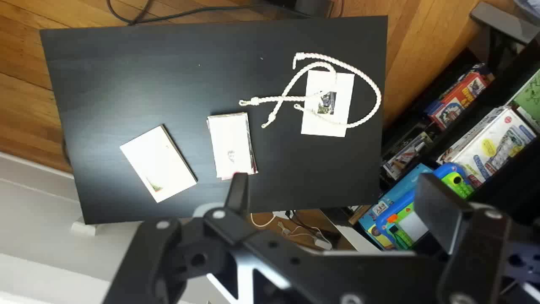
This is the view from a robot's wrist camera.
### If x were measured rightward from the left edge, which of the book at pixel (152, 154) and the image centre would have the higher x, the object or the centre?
the centre

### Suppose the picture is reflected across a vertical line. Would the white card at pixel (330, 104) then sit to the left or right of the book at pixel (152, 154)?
left

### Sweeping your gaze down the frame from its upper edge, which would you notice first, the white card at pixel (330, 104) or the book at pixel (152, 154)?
the white card

